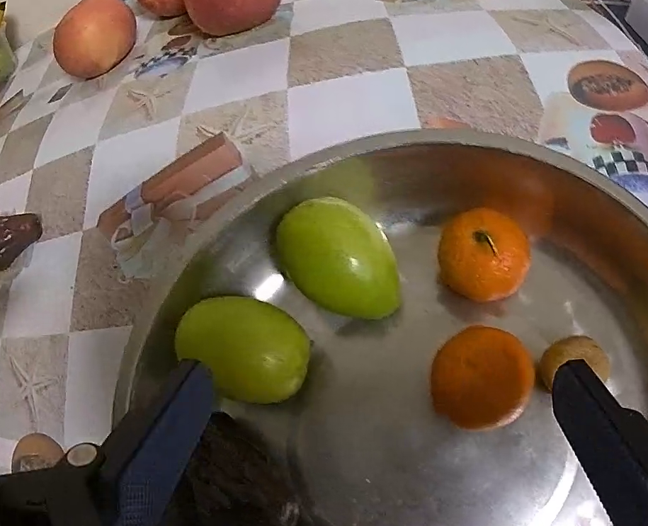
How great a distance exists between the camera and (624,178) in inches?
6.69

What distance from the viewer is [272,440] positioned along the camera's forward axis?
16.2 cm

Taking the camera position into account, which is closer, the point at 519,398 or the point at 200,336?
the point at 519,398

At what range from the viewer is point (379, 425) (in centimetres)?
15.6

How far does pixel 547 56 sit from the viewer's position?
200mm

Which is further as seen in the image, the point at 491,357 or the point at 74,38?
the point at 74,38

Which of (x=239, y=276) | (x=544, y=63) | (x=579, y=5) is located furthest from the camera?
(x=579, y=5)

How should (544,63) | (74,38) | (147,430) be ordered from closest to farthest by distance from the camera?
(147,430)
(544,63)
(74,38)

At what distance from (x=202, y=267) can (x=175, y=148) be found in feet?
0.316

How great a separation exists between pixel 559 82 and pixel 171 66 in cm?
25.2

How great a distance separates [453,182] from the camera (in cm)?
17.2

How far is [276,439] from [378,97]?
0.170 m

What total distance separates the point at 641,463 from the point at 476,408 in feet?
0.226

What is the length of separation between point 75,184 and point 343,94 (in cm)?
17.6

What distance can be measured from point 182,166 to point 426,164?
13.1 centimetres

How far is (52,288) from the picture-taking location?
0.218 metres

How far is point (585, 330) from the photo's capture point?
150 millimetres

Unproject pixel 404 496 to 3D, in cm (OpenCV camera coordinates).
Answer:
(2.7, 8.7, 14.3)

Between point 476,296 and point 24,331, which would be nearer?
point 476,296

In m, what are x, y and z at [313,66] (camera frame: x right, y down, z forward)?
(-0.008, -0.113, 0.233)

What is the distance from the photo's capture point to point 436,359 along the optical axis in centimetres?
14.0

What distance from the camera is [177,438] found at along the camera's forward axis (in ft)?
0.298

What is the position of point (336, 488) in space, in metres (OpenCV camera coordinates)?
(0.002, 0.085, 0.150)
